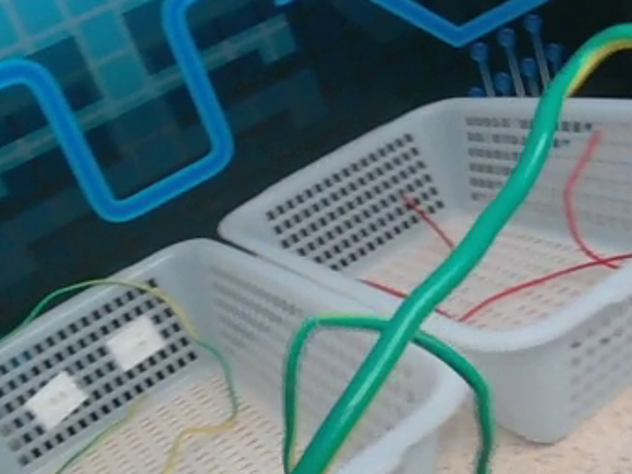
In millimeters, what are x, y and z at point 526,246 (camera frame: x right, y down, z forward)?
(169, 8, 606)

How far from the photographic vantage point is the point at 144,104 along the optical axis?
569mm

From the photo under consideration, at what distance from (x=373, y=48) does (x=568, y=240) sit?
24.1cm

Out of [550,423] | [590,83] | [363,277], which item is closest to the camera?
[550,423]

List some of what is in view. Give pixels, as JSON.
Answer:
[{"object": "green wire", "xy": [450, 259]}]

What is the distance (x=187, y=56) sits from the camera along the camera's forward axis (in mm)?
580

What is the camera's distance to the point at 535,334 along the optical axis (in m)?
0.334

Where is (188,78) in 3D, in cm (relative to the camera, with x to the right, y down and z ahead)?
(-10.5, -13.0, 58.5)

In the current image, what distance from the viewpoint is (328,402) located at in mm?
445

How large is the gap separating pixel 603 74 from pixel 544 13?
0.110 m

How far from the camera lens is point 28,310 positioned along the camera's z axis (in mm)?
547

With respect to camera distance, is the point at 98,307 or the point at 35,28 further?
the point at 98,307

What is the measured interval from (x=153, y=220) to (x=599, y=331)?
0.356m

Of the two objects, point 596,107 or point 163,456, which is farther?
point 596,107

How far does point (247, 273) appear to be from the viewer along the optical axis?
501 mm

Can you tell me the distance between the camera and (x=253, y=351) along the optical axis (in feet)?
1.750

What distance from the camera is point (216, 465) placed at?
0.477 meters

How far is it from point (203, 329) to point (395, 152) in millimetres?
242
